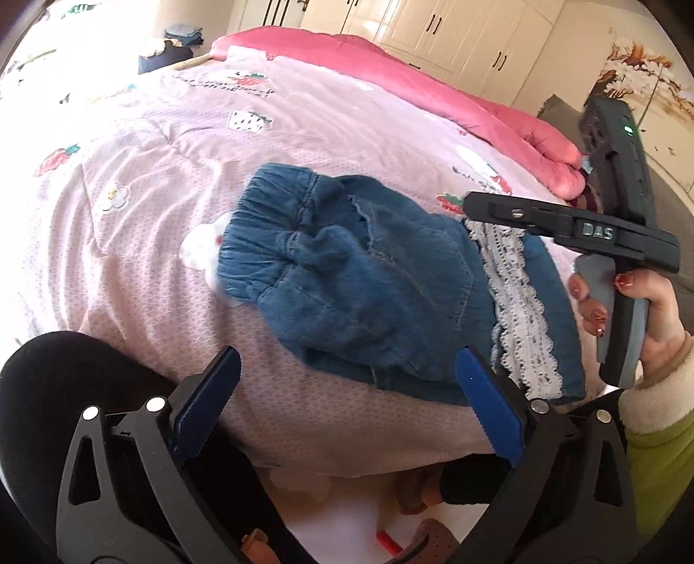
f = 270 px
- Could you figure out which of the surface at <328, 290> and the surface at <514, 276> is farther away?
- the surface at <514, 276>
- Is the elastic waistband near <269, 221> set back farther from the camera than the rose-pink blanket near <390, 73>? (yes/no)
- no
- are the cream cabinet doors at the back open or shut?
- The cabinet doors at the back look shut.
- If I drew a straight line from the elastic waistband near <269, 221> to the surface at <411, 192>, how long would it be?
- 0.236 meters
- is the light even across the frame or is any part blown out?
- It's uneven, with the upper left side blown out to white.
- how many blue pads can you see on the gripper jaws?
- There are two blue pads, one on each jaw.
- Need the camera-distance difference: the surface at <417, 189> minus the surface at <321, 424>.
- 0.191 meters
